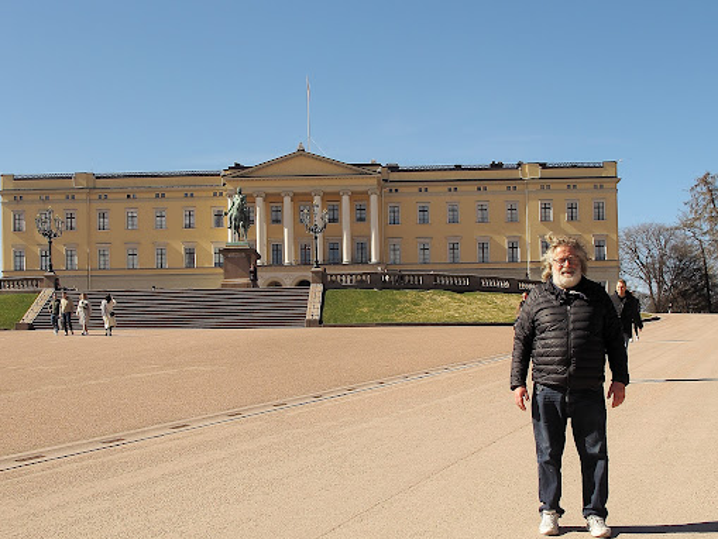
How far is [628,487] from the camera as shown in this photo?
24.2 feet

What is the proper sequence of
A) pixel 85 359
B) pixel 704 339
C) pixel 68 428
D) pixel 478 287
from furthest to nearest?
1. pixel 478 287
2. pixel 704 339
3. pixel 85 359
4. pixel 68 428

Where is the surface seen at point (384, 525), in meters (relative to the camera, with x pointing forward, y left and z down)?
(6.18, -0.19, 1.91)

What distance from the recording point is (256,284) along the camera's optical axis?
2287 inches

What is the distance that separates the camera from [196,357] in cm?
2358

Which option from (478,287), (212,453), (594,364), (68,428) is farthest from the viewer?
(478,287)

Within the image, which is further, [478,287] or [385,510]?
[478,287]

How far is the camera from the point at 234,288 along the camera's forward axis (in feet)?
186

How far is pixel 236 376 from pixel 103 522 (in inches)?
472

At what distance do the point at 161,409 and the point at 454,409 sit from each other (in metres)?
4.54

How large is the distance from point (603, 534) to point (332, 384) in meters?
11.0

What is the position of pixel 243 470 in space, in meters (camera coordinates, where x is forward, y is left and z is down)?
(8.26, 1.16, 2.01)

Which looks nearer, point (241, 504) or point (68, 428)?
point (241, 504)

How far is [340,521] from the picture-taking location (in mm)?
6306

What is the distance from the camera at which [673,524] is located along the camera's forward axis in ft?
20.2

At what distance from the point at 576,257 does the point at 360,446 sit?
4.30 metres

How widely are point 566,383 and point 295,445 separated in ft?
14.6

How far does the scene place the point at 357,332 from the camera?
3892 cm

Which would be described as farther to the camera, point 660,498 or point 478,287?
point 478,287

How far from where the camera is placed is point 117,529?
6.10 meters

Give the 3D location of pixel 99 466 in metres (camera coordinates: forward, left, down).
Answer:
(8.57, 2.71, 2.06)

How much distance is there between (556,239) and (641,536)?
7.27ft

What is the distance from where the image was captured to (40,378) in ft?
58.4
